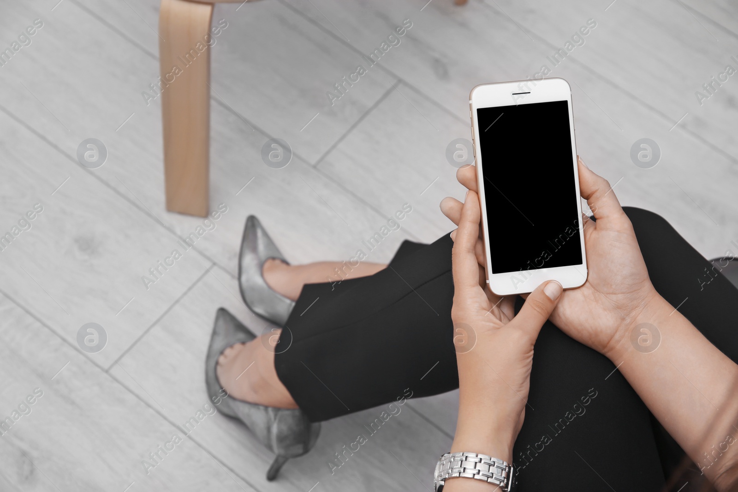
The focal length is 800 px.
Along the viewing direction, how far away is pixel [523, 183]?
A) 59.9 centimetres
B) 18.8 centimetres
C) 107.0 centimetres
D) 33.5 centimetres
A)

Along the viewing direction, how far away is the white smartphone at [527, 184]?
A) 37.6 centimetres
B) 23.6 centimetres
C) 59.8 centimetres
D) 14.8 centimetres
C)

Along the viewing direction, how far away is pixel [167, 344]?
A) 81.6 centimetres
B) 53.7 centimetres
A)

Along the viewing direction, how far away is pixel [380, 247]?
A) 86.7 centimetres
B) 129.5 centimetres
A)

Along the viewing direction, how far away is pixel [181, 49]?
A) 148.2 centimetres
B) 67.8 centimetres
B)

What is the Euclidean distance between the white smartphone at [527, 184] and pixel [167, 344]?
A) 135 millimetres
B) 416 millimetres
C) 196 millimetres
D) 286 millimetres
B)

